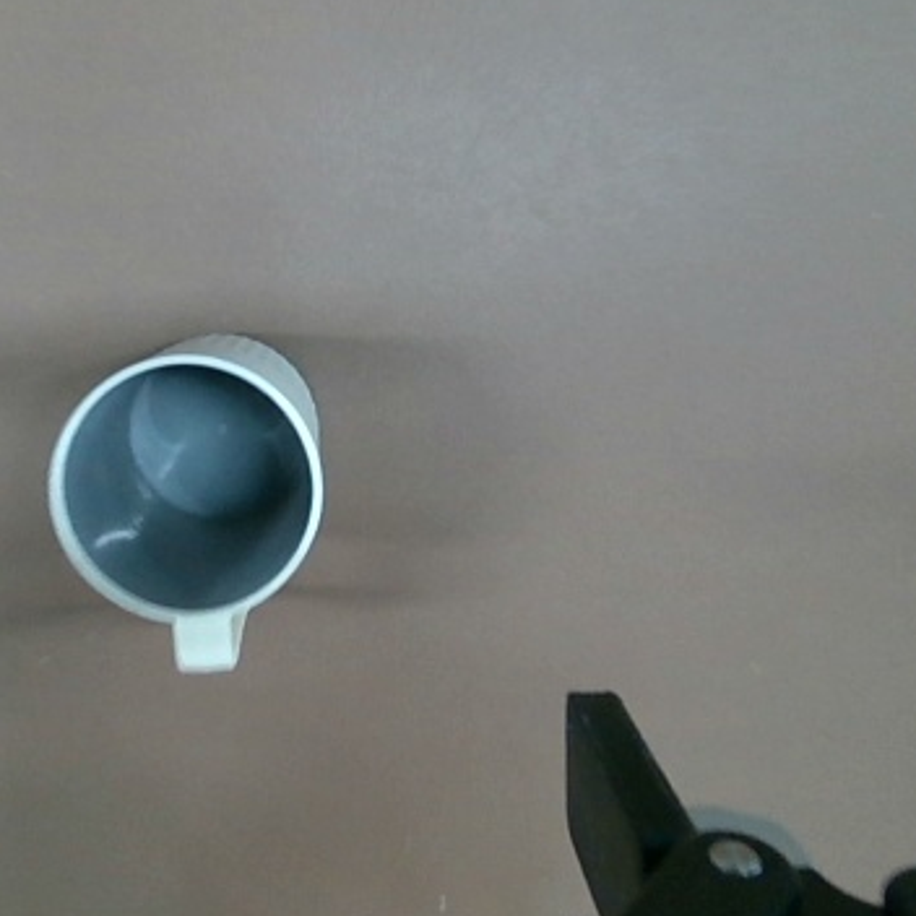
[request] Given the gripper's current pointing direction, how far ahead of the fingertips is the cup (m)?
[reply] 0.237
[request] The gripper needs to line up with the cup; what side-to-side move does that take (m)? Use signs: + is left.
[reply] 0.046
